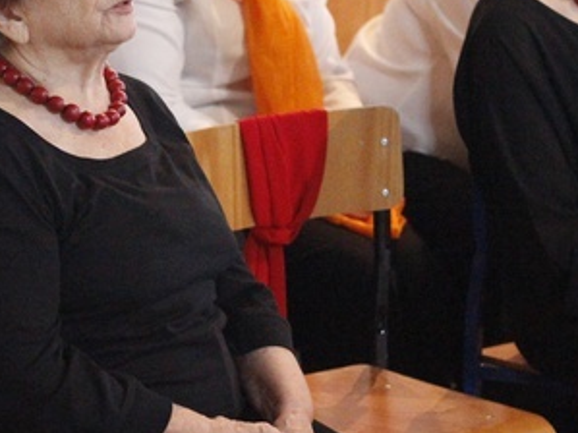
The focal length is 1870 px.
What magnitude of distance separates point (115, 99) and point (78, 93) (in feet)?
0.20

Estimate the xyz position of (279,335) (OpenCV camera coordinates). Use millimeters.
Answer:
(-13, 152, 2403)

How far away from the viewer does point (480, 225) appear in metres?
2.93

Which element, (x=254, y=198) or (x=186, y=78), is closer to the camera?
(x=254, y=198)

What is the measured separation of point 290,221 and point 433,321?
2.21ft

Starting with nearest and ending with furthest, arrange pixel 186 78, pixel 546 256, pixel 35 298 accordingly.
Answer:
pixel 35 298, pixel 546 256, pixel 186 78

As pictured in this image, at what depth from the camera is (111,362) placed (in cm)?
218

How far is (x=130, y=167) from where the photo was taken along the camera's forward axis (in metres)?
2.23

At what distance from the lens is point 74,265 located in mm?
2139

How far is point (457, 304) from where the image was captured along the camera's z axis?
11.3 feet

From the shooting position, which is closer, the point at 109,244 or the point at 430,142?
the point at 109,244

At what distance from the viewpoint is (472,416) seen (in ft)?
8.52

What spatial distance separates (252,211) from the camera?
2752 mm

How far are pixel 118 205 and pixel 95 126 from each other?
112mm

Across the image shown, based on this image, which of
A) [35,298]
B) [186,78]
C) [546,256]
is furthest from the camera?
[186,78]

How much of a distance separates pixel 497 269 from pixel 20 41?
0.96 meters

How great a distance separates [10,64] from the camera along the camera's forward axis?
87.1 inches

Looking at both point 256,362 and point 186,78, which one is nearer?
point 256,362

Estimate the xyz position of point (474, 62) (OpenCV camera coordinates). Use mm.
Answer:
(273, -227, 2775)

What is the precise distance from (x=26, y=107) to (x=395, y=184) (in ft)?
2.72

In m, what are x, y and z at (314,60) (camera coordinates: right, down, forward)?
(0.05, -0.28, 3.35)

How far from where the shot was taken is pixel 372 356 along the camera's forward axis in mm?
3145

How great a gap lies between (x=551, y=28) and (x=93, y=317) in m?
0.95
